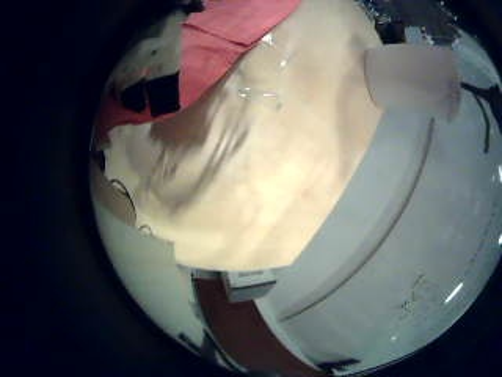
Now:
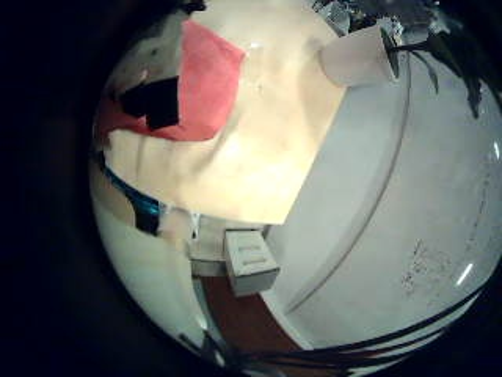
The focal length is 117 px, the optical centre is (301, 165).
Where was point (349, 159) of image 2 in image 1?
[363, 178]
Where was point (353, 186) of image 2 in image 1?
[366, 209]
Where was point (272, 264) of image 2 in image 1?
[269, 277]
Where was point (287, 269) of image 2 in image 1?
[285, 282]
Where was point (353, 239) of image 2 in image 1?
[359, 263]
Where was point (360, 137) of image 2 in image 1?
[378, 155]
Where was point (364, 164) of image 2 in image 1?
[381, 186]
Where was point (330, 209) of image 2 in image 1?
[338, 230]
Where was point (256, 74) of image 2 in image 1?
[273, 80]
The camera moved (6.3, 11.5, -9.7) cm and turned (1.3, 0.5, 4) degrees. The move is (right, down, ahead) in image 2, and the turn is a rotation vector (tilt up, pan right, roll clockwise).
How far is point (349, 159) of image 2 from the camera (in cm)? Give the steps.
Match in image 1: (363, 178)
Lens distortion: too large to triangulate
Estimated depth ≈ 79.5 cm
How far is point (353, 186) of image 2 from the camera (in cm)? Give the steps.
Match in image 1: (366, 209)
Lens distortion: too large to triangulate
Estimated depth ≈ 72.1 cm
